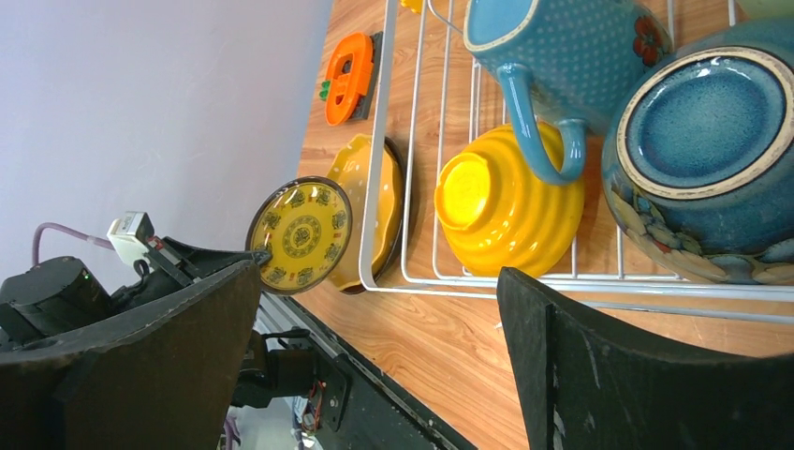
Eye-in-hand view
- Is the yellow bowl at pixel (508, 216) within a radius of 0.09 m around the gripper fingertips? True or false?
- False.
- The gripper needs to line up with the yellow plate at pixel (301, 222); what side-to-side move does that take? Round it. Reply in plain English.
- Best guess: 0.11 m left.
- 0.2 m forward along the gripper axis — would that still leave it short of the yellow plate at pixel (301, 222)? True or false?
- True.
